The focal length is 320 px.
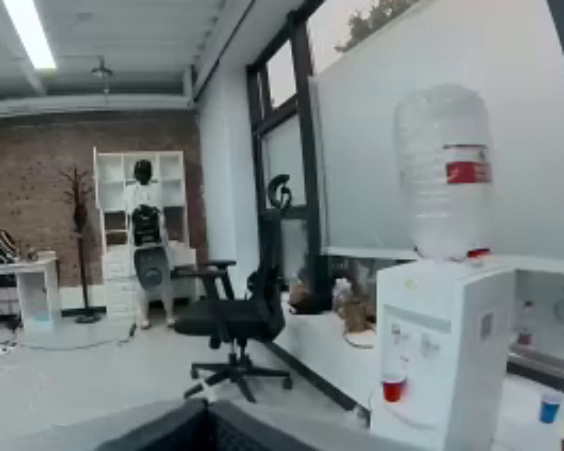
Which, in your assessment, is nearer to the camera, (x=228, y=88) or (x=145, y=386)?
(x=145, y=386)

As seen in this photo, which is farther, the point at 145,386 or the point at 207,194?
the point at 207,194

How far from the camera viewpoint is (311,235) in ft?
7.746

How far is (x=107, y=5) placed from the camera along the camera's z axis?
209.7cm

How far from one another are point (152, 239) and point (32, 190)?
6.262ft

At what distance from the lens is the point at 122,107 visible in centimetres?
337.1

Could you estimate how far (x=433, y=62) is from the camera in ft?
4.725

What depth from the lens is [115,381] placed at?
1.796m

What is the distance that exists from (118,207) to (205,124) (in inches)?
55.70

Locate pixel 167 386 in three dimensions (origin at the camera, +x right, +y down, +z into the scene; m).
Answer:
(-0.694, 1.027, 1.806)

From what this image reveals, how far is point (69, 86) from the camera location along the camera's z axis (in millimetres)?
3168

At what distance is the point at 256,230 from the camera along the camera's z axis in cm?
318.2

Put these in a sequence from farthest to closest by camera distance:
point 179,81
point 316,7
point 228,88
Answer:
point 179,81 > point 228,88 > point 316,7

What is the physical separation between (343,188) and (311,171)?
0.986 ft

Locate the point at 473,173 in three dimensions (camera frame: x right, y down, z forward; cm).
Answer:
(50.3, -13.7, 82.5)

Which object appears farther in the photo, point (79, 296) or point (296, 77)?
point (79, 296)

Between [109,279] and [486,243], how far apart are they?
3107 millimetres

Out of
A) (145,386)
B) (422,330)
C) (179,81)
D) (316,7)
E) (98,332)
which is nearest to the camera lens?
(422,330)

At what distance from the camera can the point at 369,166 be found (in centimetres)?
192.5

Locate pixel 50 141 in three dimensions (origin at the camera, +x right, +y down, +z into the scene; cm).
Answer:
(-266.8, -105.4, 311.3)

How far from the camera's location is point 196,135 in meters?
3.894

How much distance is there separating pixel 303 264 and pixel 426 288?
192.7 cm

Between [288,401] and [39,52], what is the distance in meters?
3.136
